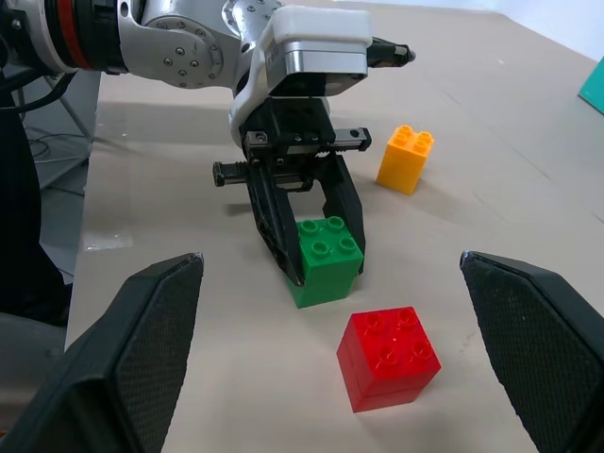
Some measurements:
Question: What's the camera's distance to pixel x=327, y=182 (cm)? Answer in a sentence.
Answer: Pixel x=327, y=182 has a depth from the camera of 22.8 centimeters.

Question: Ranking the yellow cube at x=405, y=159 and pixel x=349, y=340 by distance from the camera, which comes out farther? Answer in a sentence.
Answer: Between the yellow cube at x=405, y=159 and pixel x=349, y=340, the object deeper in the scene is the yellow cube at x=405, y=159.

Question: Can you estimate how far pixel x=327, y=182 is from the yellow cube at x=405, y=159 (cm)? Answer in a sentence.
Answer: The real-world distance between the yellow cube at x=405, y=159 and pixel x=327, y=182 is approximately 7.5 centimeters.

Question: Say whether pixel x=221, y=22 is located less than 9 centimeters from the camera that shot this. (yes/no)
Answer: No.

